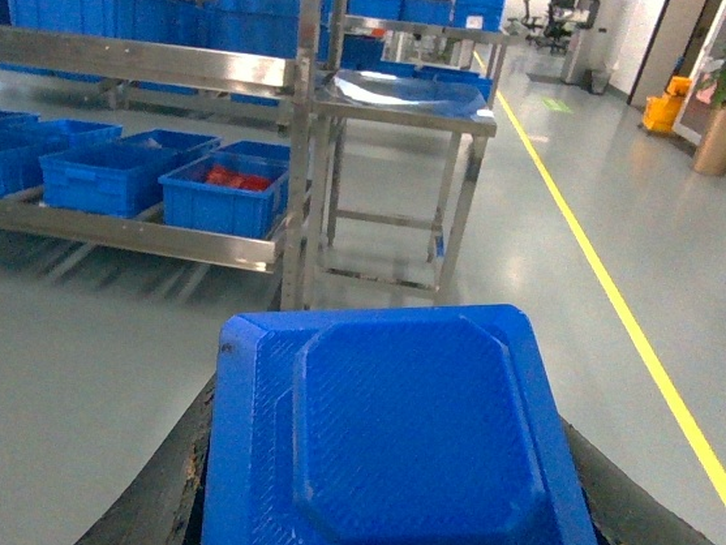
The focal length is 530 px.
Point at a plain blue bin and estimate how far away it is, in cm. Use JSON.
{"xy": [197, 205], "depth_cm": 169.6}
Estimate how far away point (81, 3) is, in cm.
147.4
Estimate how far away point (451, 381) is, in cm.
6.8
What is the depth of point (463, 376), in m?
0.07
